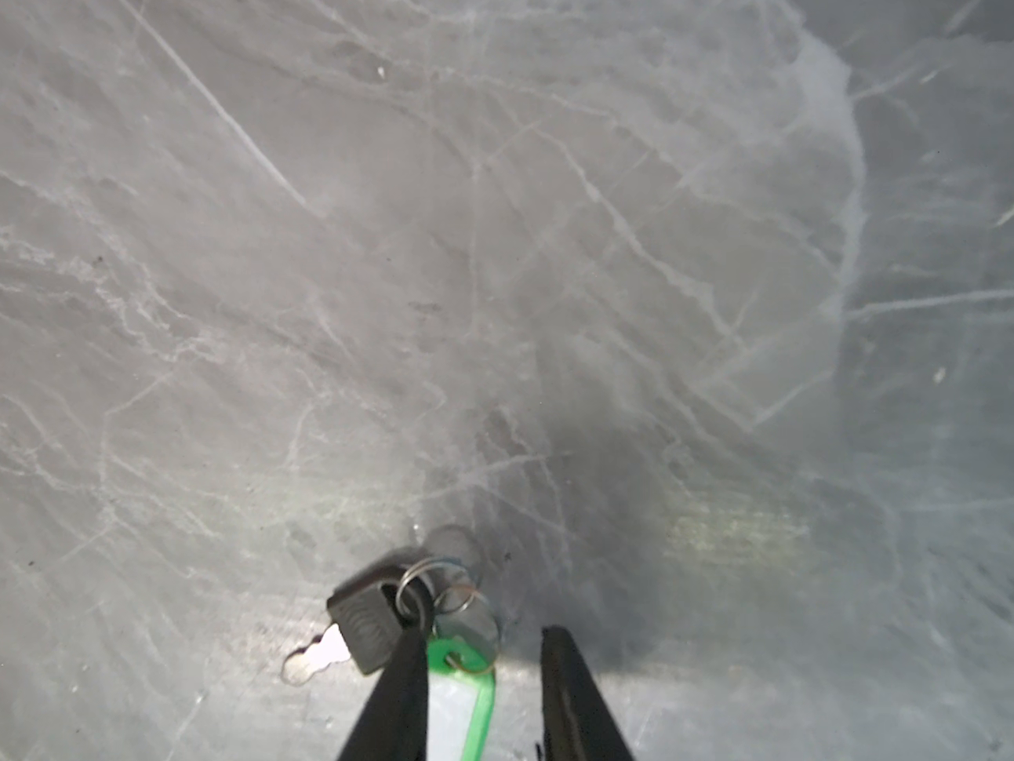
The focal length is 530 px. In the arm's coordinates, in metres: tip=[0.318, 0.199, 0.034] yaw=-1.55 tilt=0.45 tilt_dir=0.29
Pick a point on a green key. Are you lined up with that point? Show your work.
Green key: pixel (461, 730)
Going straight down, the gripper lands at: (490, 595)
Gap right in the picture ≈ -0.007 m
Gap up in the picture ≈ -0.029 m
Picture right, in the arm's axes = (cos(yaw), sin(yaw)) = (cos(-1.55), sin(-1.55)) = (0.021, -1.000)
Picture up, in the arm's axes = (-sin(yaw), cos(yaw)) = (1.000, 0.021)
Move = gap right · picture right + gap up · picture up = -0.007 · (0.021, -1.000) + (-0.029) · (1.000, 0.021) = (-0.029, 0.006) m
New position = tip + move = (0.318, 0.199) + (-0.029, 0.006) = (0.289, 0.205) m
Distance to move = √((-0.029)² + 0.006²) = 0.030 m
Lined up (within 0.02 m)? 0.030 ≥ 0.02, so no
